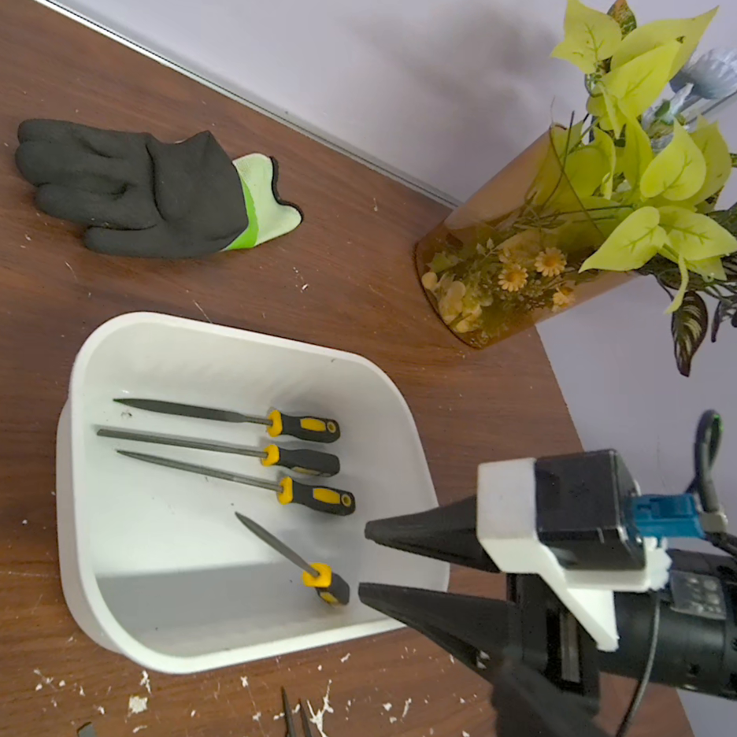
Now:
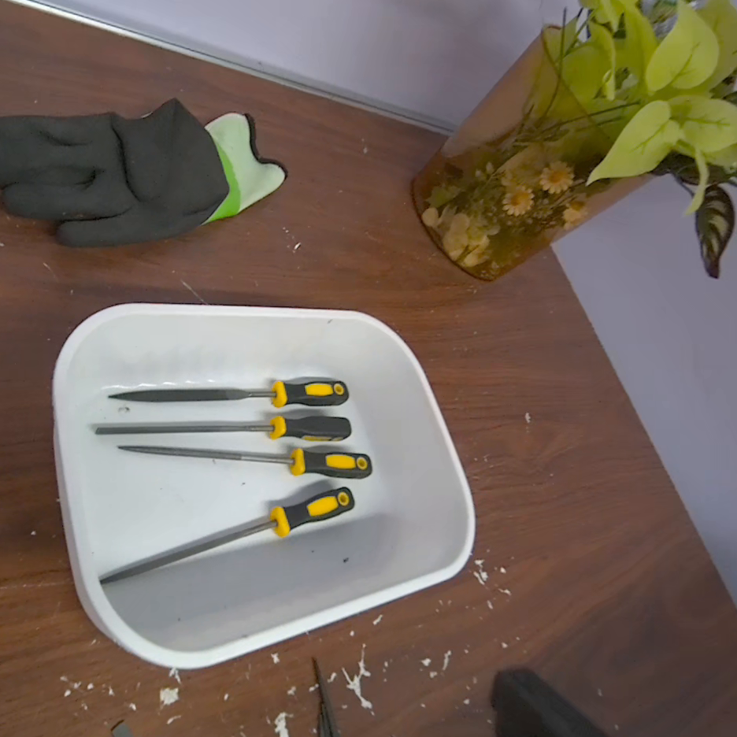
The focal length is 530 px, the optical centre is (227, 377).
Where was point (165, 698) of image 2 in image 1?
[134, 706]
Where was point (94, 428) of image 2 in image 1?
[96, 429]
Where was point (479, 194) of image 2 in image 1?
[477, 266]
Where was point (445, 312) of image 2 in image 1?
[434, 371]
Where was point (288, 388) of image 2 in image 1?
[284, 419]
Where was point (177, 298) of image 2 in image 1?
[187, 316]
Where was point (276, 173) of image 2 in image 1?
[293, 216]
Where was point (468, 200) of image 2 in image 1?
[466, 270]
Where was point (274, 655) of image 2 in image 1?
[243, 678]
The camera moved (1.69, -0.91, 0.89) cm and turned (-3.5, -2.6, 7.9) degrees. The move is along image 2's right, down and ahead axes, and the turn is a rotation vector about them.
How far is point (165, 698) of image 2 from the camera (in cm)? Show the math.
Match in image 1: (134, 706)
Lens distortion: small, but non-square pixels can throw off triangulation
Depth by eye ≈ 26.6 cm
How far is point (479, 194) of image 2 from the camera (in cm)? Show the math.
Match in image 1: (477, 266)
Lens distortion: small, but non-square pixels can throw off triangulation
Depth by eye ≈ 51.8 cm
